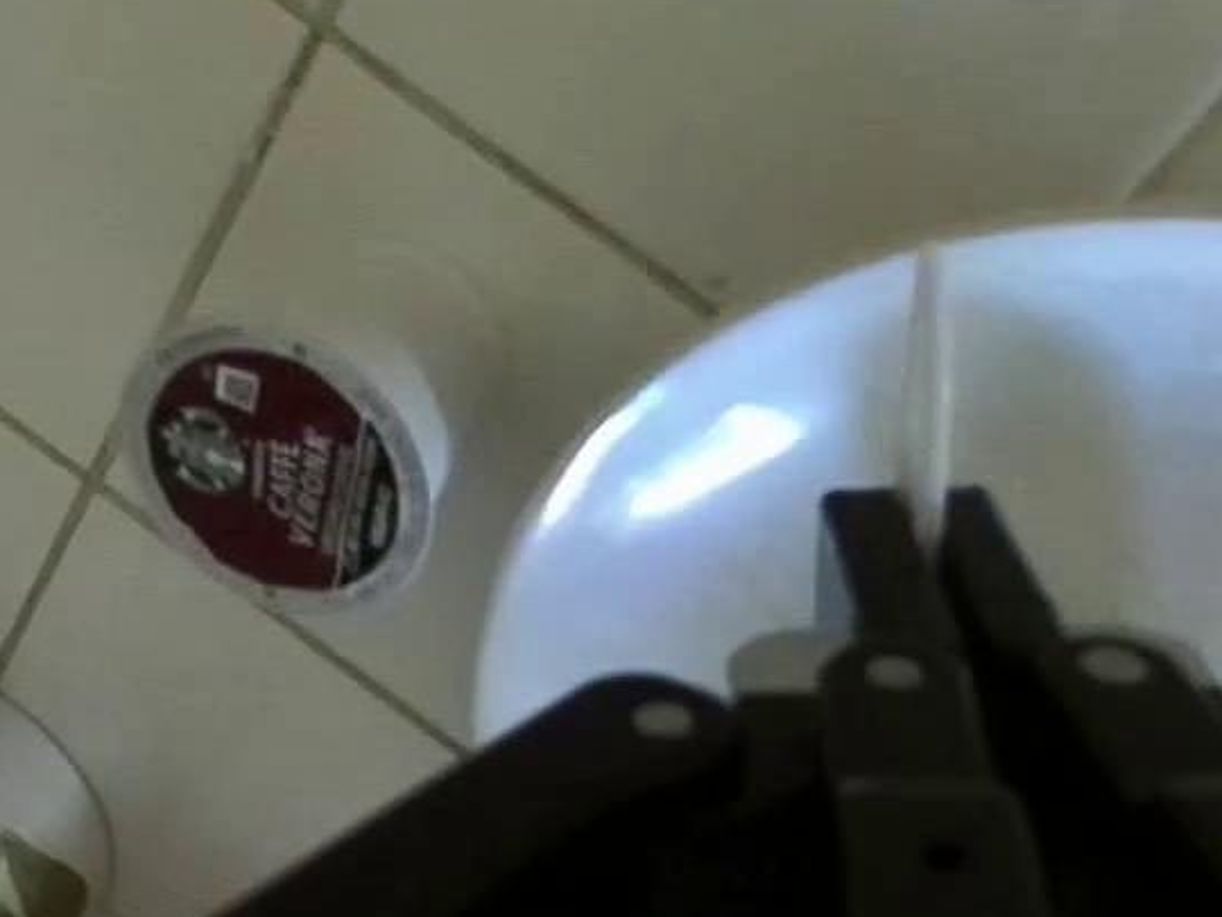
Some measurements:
For someone standing behind the camera and looking the same way, is the coffee pod to their left or right? Left.
Would a gripper nudging the coffee pod straight to the image's vertical midline push it left or right? Right.
